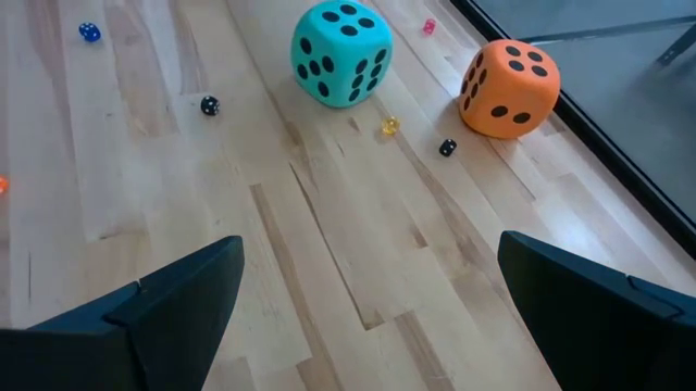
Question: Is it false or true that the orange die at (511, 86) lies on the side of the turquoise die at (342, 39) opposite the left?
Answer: True

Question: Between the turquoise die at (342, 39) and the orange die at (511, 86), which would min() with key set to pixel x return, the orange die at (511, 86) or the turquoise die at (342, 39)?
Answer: The turquoise die

